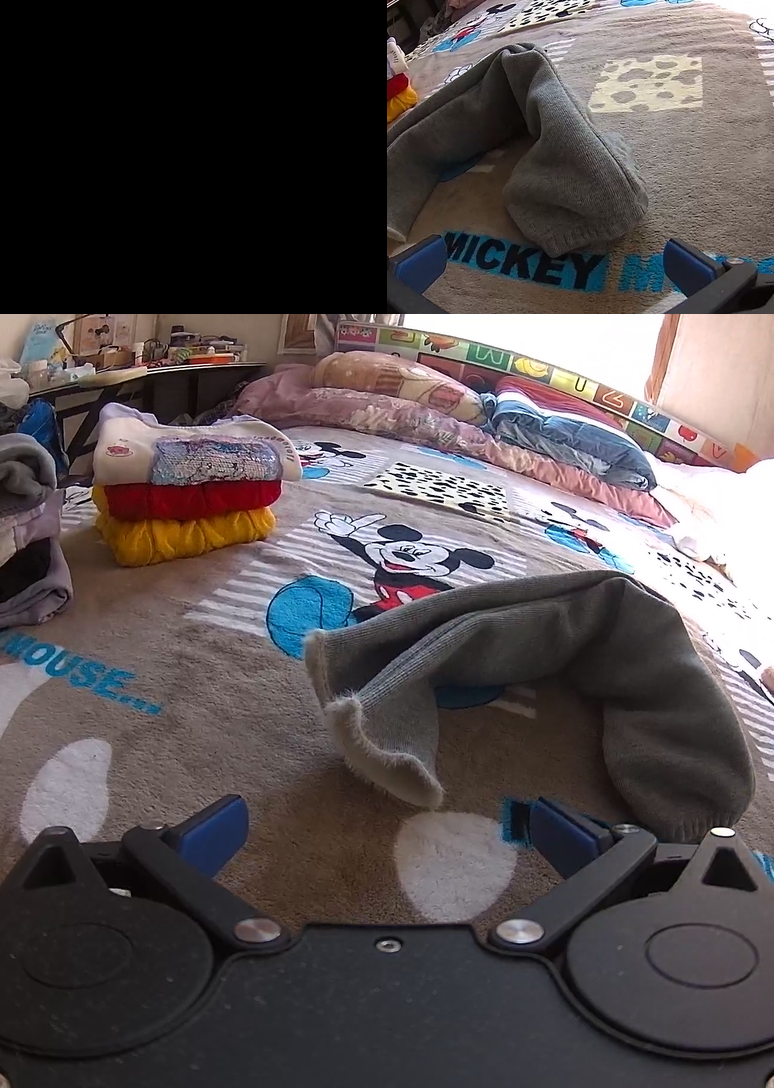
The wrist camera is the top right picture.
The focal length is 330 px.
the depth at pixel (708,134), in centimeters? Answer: 31.2
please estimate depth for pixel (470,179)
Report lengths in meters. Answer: 0.365
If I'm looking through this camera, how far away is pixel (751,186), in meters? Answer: 0.250
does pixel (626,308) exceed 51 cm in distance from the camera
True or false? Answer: false
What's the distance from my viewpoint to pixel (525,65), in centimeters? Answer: 29.4
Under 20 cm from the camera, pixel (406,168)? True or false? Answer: false
